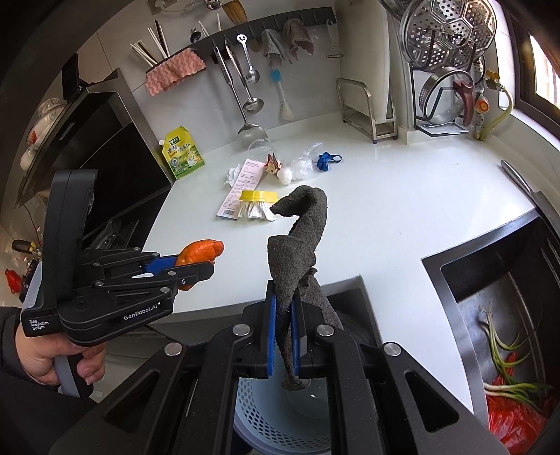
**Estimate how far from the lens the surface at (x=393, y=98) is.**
0.414 m

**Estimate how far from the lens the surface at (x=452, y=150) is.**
0.399 m

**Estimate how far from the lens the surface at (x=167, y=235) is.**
0.492 m

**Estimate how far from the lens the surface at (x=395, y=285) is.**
0.252 m

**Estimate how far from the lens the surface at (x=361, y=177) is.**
0.420 m

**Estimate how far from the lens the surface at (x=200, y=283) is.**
0.353 m

